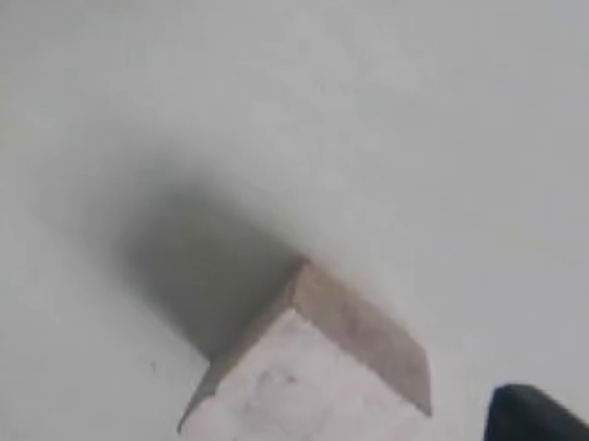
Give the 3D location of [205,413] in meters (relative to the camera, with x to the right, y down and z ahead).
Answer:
(-0.019, 0.042, 0.190)

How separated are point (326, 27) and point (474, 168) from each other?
0.048 metres

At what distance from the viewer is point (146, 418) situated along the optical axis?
0.235 meters

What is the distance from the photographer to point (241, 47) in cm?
20.9

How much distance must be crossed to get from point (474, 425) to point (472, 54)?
9.2cm

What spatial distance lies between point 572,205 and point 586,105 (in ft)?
0.076

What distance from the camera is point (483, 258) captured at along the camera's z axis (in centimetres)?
21.5

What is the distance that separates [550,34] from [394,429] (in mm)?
95

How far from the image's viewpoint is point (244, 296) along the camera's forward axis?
223mm

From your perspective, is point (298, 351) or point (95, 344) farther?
point (95, 344)

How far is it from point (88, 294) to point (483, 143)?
10.7 cm

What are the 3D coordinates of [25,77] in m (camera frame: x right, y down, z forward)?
(-0.068, -0.036, 0.217)

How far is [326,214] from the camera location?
21.6 cm

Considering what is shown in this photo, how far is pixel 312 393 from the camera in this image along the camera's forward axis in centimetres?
18.6

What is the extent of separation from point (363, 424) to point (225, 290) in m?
0.055

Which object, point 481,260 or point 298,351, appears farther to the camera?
point 481,260

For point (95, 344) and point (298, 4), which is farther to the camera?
point (95, 344)

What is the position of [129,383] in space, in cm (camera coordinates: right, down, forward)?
(-4.4, 4.4, 23.3)

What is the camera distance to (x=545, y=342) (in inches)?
8.59

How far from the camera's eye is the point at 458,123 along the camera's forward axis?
208mm

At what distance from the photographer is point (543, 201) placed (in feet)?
0.691
